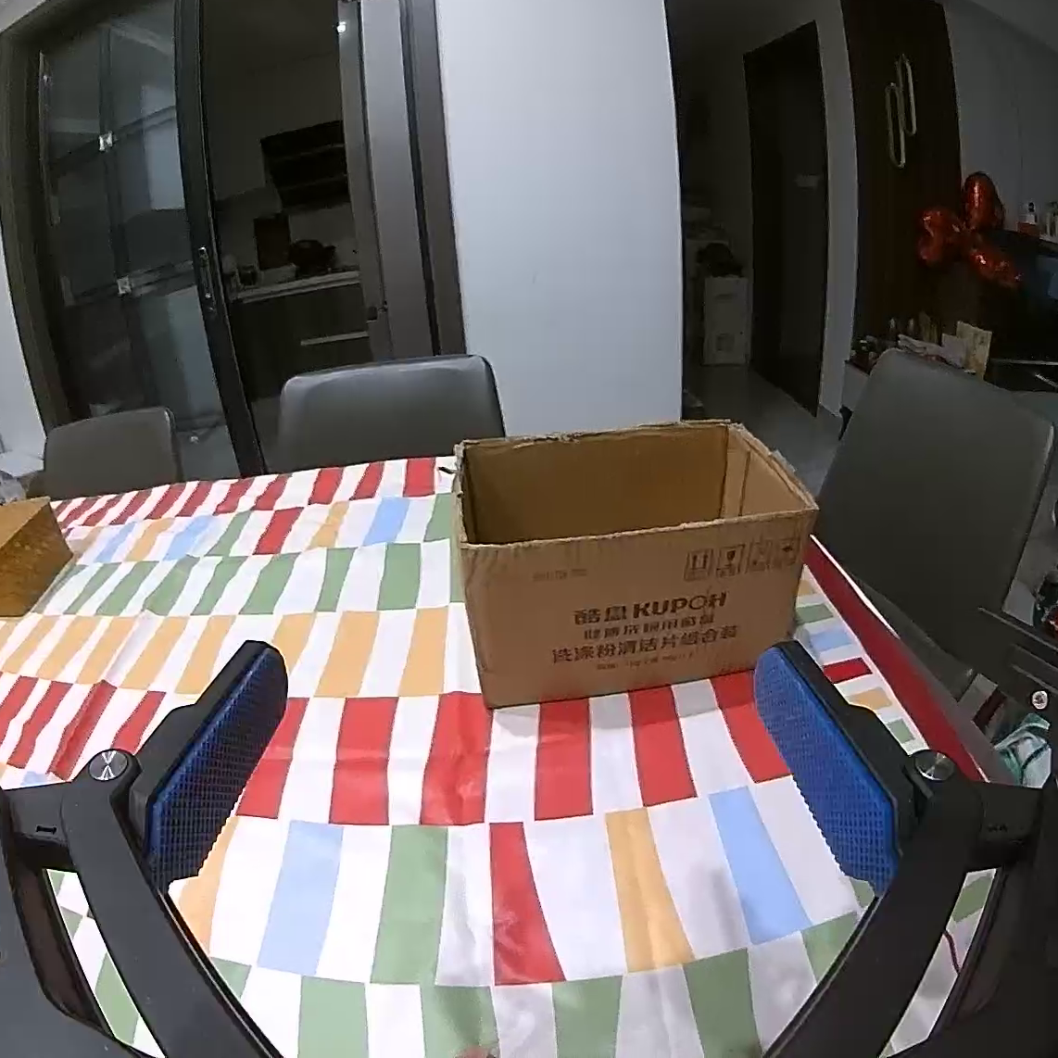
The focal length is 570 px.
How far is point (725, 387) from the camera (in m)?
3.154
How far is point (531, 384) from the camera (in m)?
1.543
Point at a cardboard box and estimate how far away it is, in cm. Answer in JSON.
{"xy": [648, 554], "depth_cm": 33.1}
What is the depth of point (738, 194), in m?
3.125
